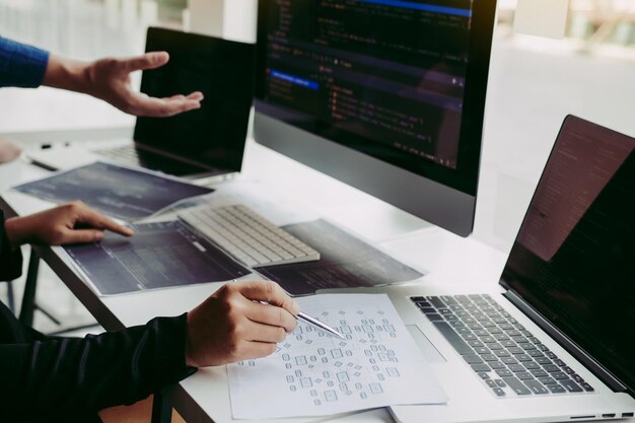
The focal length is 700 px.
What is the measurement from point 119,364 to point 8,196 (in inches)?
30.6

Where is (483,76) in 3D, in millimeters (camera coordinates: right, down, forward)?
(256, -209, 1080)

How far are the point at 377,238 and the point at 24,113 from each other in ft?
5.46

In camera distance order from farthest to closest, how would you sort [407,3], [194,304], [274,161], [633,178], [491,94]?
1. [274,161]
2. [491,94]
3. [407,3]
4. [194,304]
5. [633,178]

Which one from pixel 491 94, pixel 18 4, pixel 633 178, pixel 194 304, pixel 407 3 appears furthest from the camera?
pixel 18 4

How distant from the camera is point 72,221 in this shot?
1256 millimetres

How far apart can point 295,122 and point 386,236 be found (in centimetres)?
34

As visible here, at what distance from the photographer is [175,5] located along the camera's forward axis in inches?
106

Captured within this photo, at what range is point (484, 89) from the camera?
1.08m

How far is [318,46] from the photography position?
1438 mm

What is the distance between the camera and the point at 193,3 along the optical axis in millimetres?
2344

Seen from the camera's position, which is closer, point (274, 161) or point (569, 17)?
point (569, 17)

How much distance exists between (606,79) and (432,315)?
0.54 metres

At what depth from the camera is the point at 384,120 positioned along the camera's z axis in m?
1.29

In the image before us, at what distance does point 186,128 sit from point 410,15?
797 mm

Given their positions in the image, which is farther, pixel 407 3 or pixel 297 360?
pixel 407 3

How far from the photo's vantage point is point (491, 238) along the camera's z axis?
1.49 meters

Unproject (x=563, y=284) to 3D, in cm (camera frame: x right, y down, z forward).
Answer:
(33, 10, 95)

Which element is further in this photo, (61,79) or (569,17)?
(61,79)

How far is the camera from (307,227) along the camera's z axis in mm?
1383

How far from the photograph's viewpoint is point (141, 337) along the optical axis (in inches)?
33.8

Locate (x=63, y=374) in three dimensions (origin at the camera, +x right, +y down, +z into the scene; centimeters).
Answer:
(-31, 20, 85)

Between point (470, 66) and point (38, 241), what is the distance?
0.80 meters
